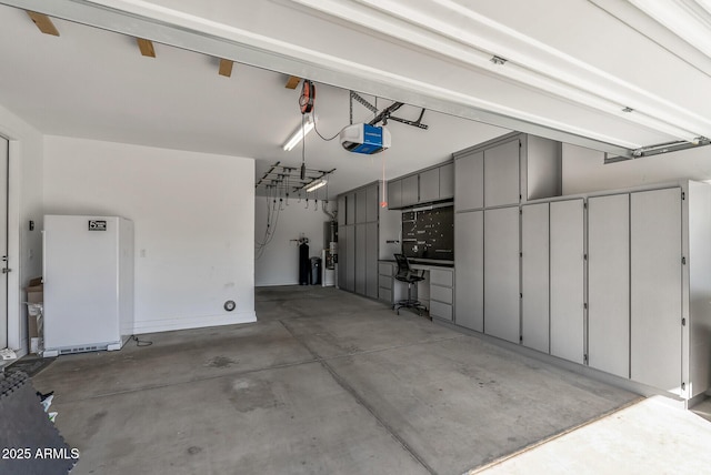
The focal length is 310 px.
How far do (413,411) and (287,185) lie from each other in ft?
22.2

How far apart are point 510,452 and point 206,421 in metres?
2.19

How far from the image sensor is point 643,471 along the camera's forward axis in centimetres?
189

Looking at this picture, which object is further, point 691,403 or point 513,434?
point 691,403

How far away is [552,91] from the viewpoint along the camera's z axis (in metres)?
1.94

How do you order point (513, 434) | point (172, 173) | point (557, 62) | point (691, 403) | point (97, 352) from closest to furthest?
point (557, 62), point (513, 434), point (691, 403), point (97, 352), point (172, 173)

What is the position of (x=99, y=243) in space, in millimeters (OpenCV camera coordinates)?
(-3158, 75, 3803)

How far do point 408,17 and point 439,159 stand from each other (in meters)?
4.12

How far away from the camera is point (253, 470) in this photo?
6.09ft

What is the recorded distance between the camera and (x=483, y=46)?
1.52 m

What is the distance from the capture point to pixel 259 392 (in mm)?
2818

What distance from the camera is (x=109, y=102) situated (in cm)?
318

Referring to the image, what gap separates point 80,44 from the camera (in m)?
2.22

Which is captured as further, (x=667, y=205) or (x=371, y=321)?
(x=371, y=321)

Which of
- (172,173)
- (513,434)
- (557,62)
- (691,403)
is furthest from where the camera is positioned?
(172,173)

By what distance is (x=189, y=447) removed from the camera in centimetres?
205

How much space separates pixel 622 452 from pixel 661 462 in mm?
193

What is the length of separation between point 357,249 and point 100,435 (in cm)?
639

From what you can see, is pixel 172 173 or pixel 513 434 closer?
pixel 513 434

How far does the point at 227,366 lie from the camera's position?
341 cm

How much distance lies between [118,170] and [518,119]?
5.30 metres

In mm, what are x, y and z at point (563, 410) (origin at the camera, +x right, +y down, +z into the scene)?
(1724, 1430, 2553)

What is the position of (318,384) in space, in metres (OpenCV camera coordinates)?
(-0.36, 1.42, 2.97)
